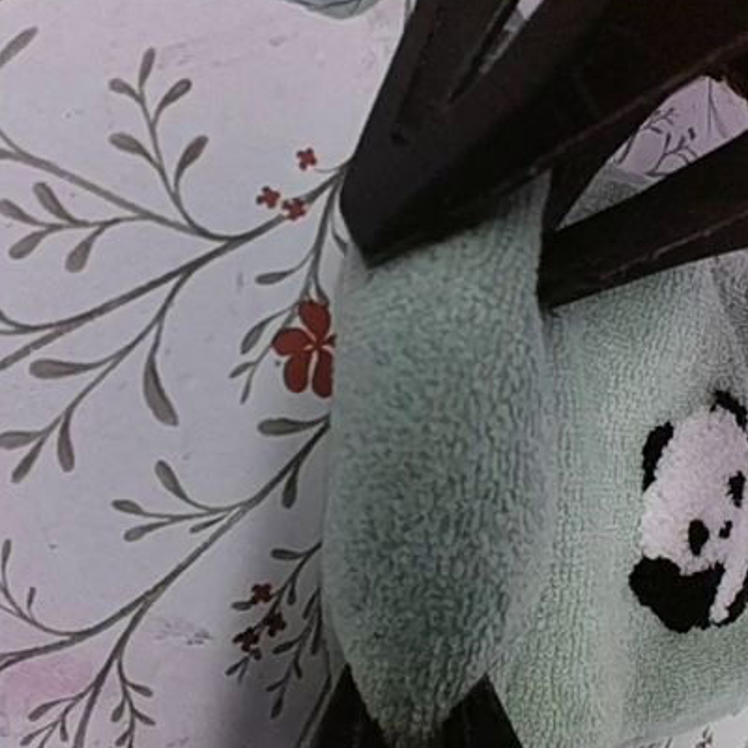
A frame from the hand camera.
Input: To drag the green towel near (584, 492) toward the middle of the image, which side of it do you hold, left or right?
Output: left
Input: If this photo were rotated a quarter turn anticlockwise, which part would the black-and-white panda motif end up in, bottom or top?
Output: top
